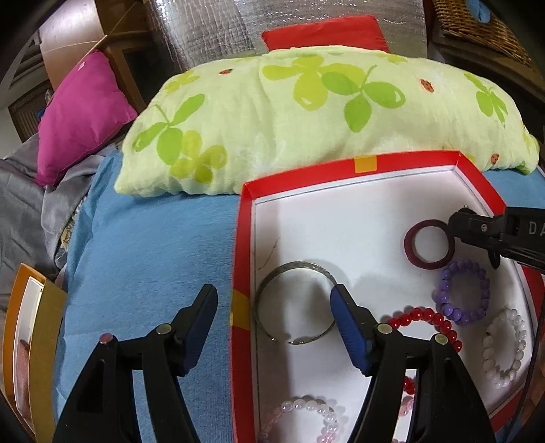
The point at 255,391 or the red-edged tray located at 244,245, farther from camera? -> red-edged tray located at 244,245
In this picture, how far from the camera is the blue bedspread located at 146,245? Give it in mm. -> 232
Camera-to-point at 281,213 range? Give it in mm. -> 201
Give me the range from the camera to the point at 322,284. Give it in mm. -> 150
